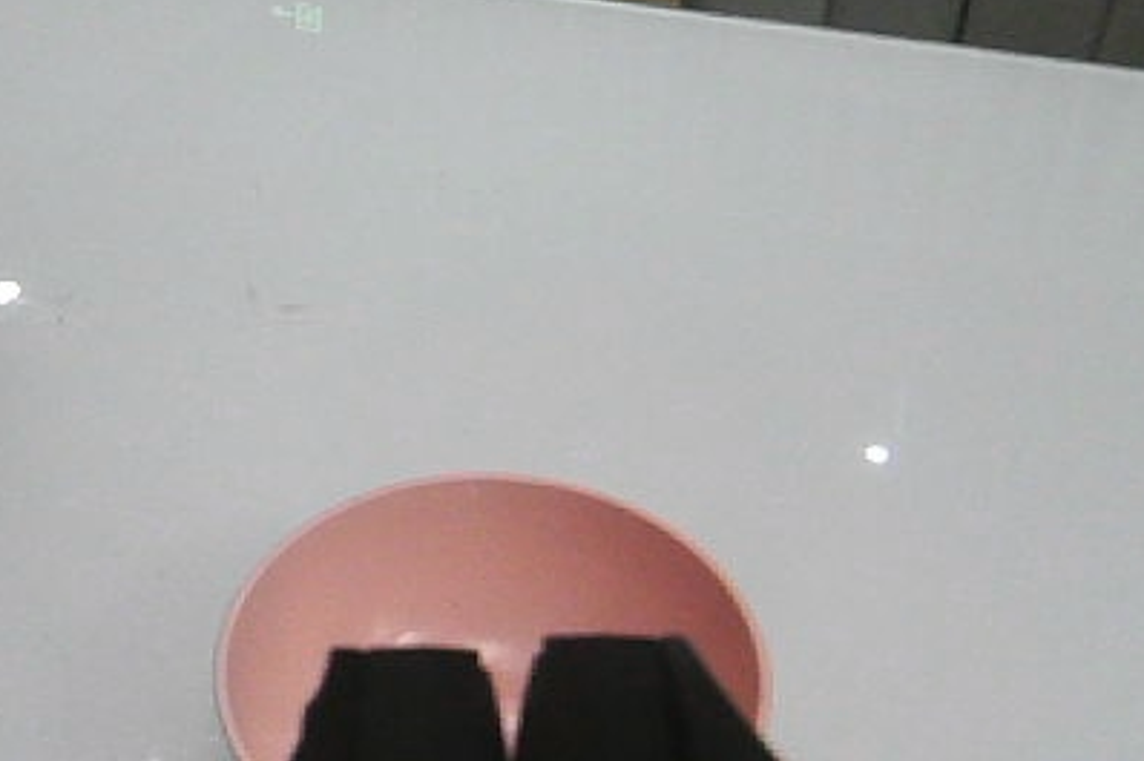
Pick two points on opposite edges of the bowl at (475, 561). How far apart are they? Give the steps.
Actual span ≈ 13.3 cm
Edge pixels: (221, 652), (728, 583)
Span in the image = √((728 - 221)² + (652 - 583)²) = 512 px
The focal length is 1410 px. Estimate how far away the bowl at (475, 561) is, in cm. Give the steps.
Depth = focal length × actual span / span in the image = 1410 × 13.3 / 512 = 36.6 cm
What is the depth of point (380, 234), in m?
0.635
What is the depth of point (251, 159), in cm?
69.3
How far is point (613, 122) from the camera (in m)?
0.739
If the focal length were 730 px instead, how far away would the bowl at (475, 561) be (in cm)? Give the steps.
Depth = focal length × actual span / span in the image = 730 × 13.3 / 512 = 19.0 cm
